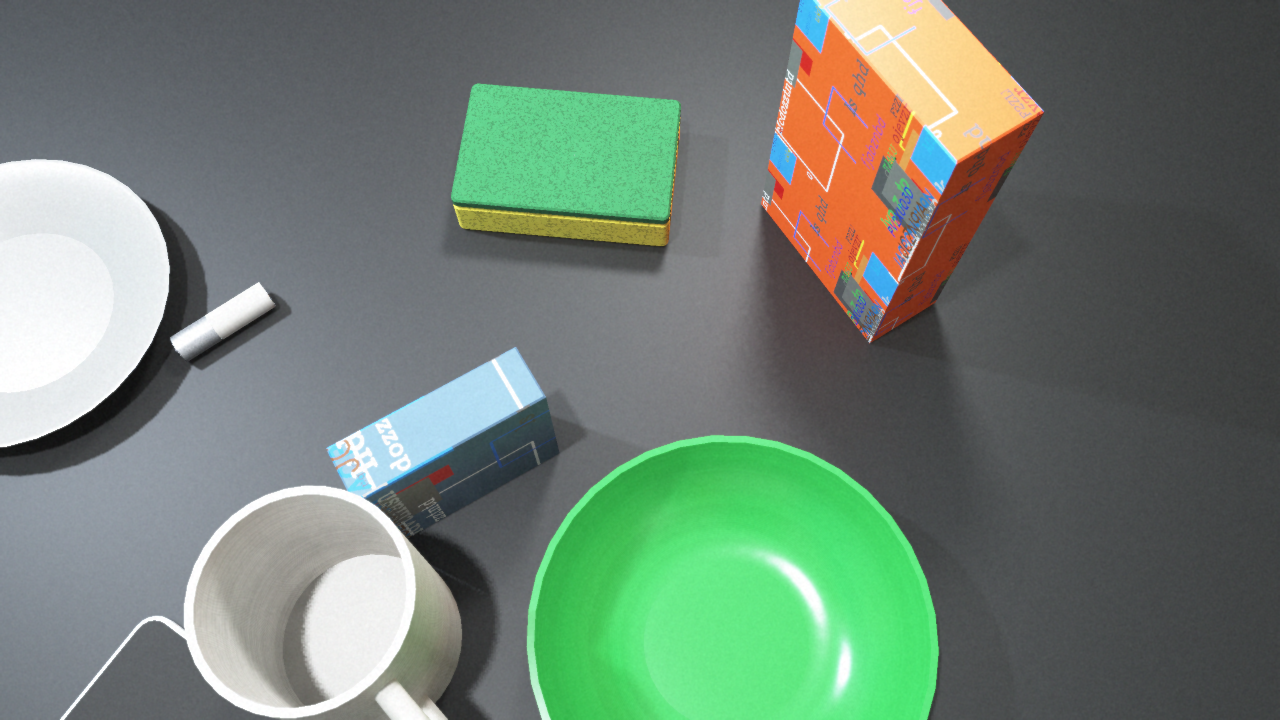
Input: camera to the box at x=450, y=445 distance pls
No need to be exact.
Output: Approximately 0.45 meters.
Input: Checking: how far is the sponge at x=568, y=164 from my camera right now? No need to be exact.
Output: Approximately 0.55 meters.
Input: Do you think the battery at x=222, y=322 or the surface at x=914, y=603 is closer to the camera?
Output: The surface at x=914, y=603.
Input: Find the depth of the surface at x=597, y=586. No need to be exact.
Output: Approximately 0.49 meters.
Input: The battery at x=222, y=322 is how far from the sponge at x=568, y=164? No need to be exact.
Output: Approximately 0.19 meters.
